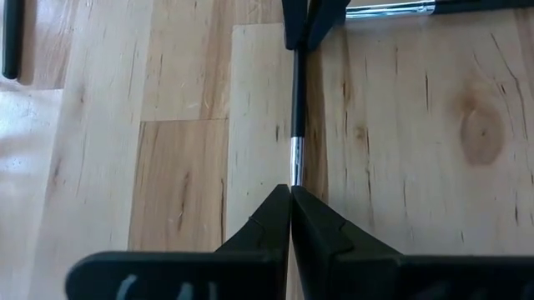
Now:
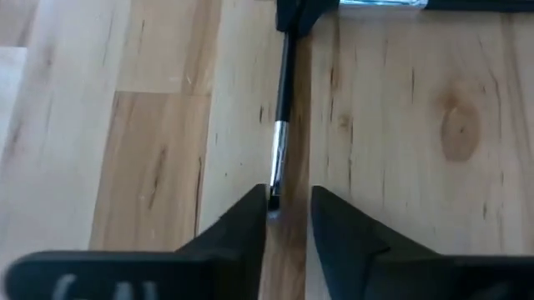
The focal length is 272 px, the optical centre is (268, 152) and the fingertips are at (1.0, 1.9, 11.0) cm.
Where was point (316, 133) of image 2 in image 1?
[332, 147]
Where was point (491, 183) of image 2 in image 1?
[520, 186]
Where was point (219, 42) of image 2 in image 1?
[232, 67]
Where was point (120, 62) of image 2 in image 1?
[143, 95]
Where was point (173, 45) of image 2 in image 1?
[190, 74]
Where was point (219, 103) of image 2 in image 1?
[236, 125]
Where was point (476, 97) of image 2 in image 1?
[495, 98]
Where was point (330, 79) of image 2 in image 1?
[343, 93]
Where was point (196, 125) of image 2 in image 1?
[216, 148]
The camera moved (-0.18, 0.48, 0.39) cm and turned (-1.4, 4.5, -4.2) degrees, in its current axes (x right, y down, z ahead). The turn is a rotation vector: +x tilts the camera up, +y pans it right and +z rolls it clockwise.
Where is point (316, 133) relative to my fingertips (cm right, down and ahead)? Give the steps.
Match in image 1: (332, 147)
Lens distortion: small
Without the rotation = (332, 147) rotated by (1.4, -4.5, 4.2) degrees = (310, 144)
Parallax in y = 144 - 133 = 11 px
Pixels from centre = 144 - 152 = -8 px
Depth = (focal length · move down - pixels from centre · move ahead) / parallax = (272 · 0.48 - (-8) · 0.39) / 11 = (130.56 - (-3.12)) / 11 = 133.68 / 11 = 12.2 cm
Right of the camera = (x - centre x) · depth / focal length = (316 - 268) · 12.2 / 272 = 2.2 cm
Down from the camera = (y - centre y) · depth / focal length = (133 - 152) · 12.2 / 272 = -0.9 cm
From the fingertips = (right, down, depth) - fingertips = (2.2, -0.9, 12.2) - (1.0, 1.9, 11.0) = (1.2, -2.8, 1.2) cm
Is that point where the fingertips would close? no
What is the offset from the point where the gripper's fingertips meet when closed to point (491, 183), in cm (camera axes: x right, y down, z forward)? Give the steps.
Match in image 1: (520, 186)
Lens distortion: small
Without the rotation = (520, 186) rotated by (1.4, -4.5, 4.2) degrees = (480, 194)
Parallax in x = 480 - 491 = -11 px
Pixels from centre = 480 - 268 = 212 px
Depth = (focal length · move right - pixels from centre · move ahead) / parallax = (272 · (-0.18) - 212 · 0.39) / (-11) = (-48.96 - 82.68) / (-11) = -131.64 / (-11) = 12.0 cm
Right of the camera ≈ 10.0 cm
Down from the camera ≈ 1.4 cm
From the fingertips = (right, down, depth) - fingertips = (10.0, 1.4, 12.0) - (1.0, 1.9, 11.0) = (9.0, -0.5, 1.0) cm
Is that point where the fingertips would close? no
